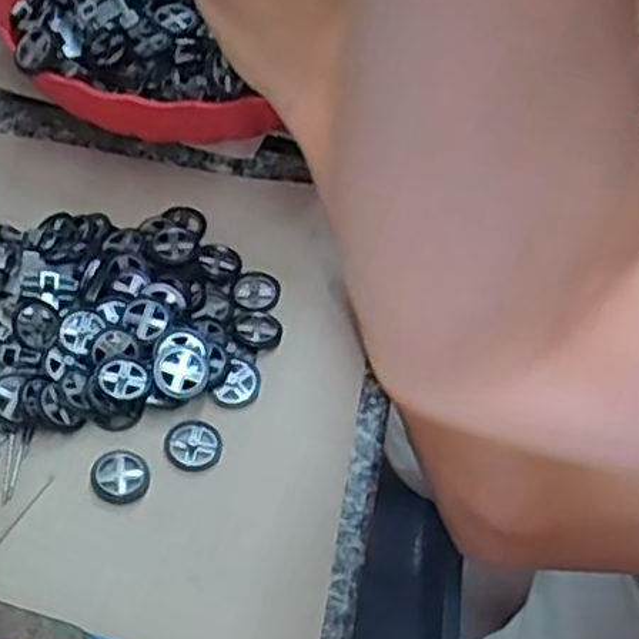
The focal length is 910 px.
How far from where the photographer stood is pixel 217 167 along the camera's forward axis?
1.878ft

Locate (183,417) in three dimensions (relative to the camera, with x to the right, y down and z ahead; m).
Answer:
(-0.068, 0.049, 0.442)

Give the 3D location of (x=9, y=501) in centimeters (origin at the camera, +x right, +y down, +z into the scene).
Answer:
(-14.5, 8.4, 40.2)

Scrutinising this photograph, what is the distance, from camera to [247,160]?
1.847ft

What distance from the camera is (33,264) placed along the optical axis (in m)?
0.480

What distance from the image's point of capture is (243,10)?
18.32 inches

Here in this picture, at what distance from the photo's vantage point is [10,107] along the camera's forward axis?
58.1cm

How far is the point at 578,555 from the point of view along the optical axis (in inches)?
18.24

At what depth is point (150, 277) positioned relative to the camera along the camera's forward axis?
47.9 cm

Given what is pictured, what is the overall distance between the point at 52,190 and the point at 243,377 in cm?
18.8

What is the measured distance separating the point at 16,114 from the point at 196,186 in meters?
0.128

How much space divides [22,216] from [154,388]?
174 mm

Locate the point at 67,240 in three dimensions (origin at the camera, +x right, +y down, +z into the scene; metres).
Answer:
(-0.140, -0.043, 0.496)

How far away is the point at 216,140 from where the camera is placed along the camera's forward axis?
1.777 feet

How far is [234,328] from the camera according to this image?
48.1cm
